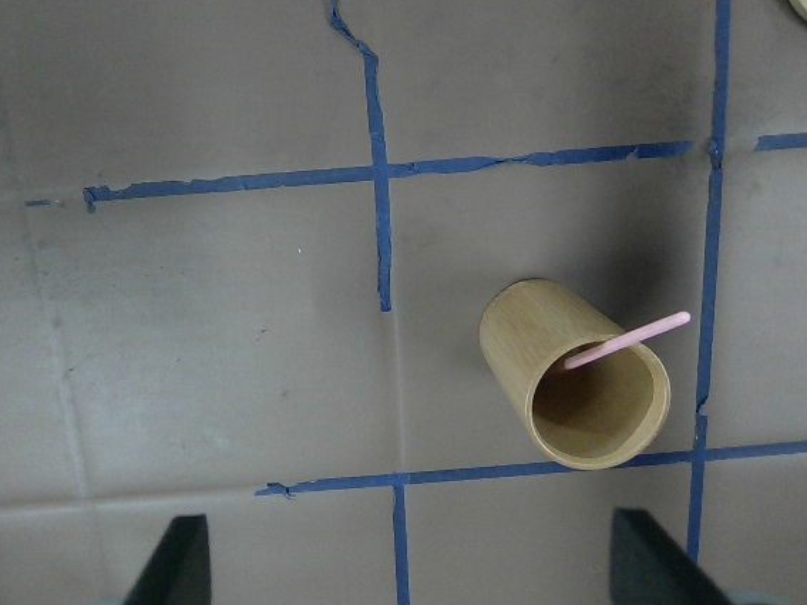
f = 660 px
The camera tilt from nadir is 16°.
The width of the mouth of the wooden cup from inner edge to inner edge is 0.07 meters.
